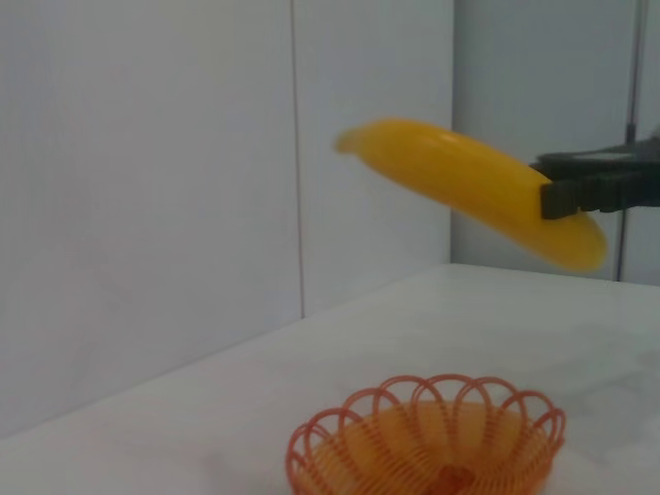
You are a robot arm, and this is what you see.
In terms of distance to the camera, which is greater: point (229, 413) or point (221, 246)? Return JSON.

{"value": "point (221, 246)"}

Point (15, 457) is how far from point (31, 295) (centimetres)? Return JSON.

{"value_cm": 11.1}

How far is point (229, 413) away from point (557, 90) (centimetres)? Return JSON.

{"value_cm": 67.1}

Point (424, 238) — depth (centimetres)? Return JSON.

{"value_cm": 93.2}

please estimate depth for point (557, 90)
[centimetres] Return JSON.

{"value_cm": 89.0}

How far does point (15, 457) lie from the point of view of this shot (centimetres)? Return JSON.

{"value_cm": 42.6}

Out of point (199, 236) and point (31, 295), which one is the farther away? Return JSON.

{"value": "point (199, 236)"}

